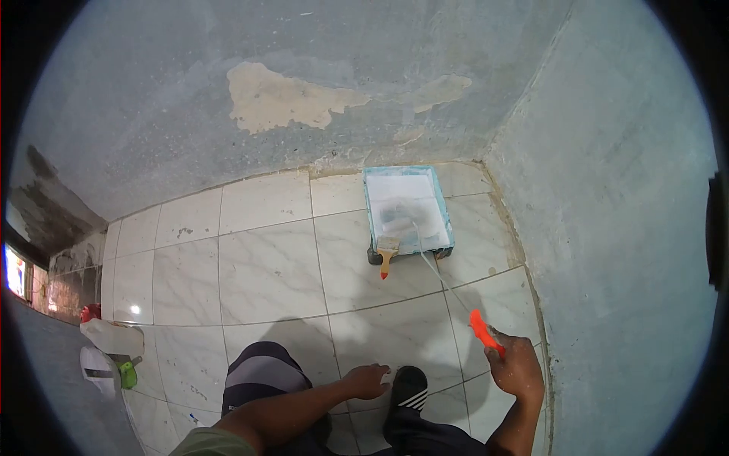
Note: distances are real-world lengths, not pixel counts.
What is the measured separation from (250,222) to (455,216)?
0.796 m

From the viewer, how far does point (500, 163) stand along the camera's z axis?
90.5 centimetres

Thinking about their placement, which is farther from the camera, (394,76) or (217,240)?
(217,240)

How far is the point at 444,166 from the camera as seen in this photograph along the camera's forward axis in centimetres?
96.5

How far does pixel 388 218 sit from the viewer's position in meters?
0.817

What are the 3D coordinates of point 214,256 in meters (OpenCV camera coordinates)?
(-0.593, 0.103, 0.774)

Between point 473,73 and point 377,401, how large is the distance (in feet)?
3.654

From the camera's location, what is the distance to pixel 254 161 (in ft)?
2.718

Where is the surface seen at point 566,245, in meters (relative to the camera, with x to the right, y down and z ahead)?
(0.732, 0.056, 0.621)

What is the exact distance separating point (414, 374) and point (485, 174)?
0.883m

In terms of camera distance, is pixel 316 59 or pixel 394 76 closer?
pixel 316 59

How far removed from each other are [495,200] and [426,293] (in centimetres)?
53.0

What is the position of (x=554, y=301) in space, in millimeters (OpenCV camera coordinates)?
(749, 283, 679)

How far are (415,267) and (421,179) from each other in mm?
341

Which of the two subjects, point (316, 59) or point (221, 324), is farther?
point (221, 324)

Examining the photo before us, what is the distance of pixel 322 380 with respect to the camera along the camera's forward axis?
0.635m

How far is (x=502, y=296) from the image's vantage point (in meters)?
0.758

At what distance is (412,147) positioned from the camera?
0.921 metres

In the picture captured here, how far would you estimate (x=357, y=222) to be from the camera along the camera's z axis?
849mm

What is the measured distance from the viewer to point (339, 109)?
2.280 feet

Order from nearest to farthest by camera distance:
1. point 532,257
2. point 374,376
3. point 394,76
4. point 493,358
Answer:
point 493,358
point 374,376
point 394,76
point 532,257

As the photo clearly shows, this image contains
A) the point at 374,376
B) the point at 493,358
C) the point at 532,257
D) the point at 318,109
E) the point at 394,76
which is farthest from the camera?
the point at 532,257

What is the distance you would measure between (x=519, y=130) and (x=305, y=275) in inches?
39.69
